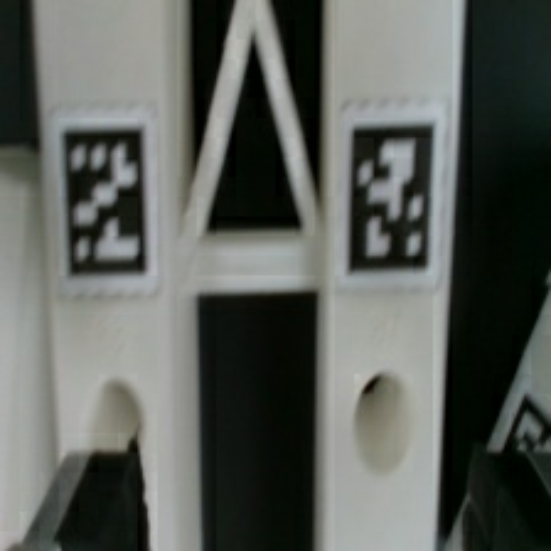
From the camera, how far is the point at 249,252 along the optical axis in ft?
0.35

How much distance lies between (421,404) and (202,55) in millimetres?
85

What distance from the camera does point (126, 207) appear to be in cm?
9.7

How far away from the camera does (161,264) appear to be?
0.323ft

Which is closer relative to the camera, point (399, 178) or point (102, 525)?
point (102, 525)

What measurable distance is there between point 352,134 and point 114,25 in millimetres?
59

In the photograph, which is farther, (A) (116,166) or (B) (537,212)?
(B) (537,212)

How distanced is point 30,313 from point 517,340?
148 millimetres

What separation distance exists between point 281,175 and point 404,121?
0.04m

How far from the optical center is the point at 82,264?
0.323 ft

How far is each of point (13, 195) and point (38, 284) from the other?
0.045 ft

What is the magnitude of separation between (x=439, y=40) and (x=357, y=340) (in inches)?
1.78

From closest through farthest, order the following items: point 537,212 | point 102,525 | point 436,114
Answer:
point 102,525 < point 436,114 < point 537,212

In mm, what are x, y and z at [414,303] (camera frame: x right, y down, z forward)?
(34, 5, 99)

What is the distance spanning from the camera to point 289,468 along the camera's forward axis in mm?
136

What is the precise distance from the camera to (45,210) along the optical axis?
0.10 m

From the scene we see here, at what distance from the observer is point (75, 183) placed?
96 millimetres

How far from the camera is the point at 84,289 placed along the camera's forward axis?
0.10 meters

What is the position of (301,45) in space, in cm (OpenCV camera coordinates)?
(0.7, -3.9, 11.9)

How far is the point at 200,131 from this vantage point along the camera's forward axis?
12.2cm

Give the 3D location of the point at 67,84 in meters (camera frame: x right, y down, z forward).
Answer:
(-0.051, -0.025, 0.094)

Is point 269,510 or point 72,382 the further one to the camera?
point 269,510

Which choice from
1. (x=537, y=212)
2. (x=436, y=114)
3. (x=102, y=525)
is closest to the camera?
(x=102, y=525)
